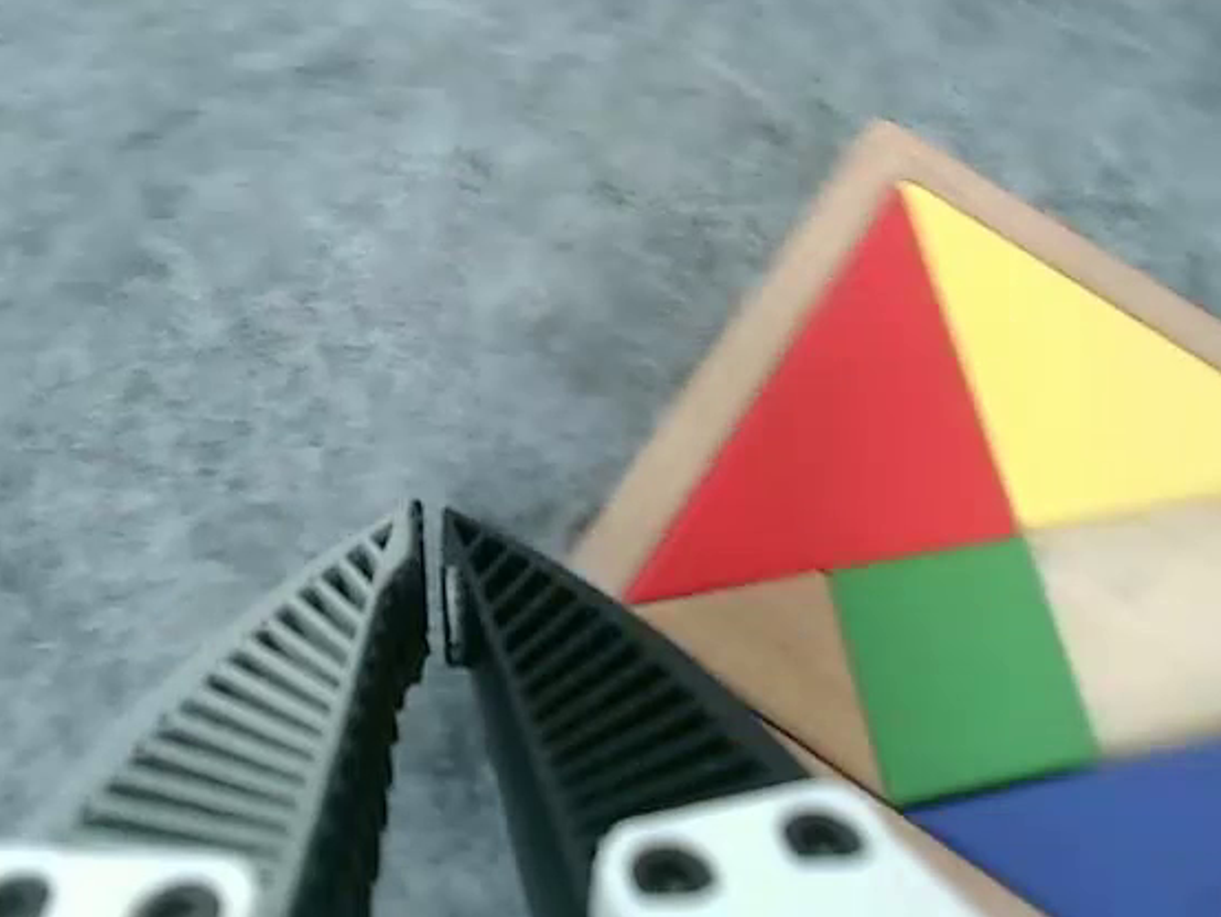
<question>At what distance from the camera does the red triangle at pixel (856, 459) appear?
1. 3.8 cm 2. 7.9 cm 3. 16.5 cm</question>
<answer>3</answer>
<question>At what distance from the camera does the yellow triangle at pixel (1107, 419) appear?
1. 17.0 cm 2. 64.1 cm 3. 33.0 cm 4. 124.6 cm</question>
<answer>1</answer>
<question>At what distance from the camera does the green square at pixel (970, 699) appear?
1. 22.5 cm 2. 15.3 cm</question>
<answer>2</answer>
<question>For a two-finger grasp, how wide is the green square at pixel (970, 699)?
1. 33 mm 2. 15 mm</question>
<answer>1</answer>
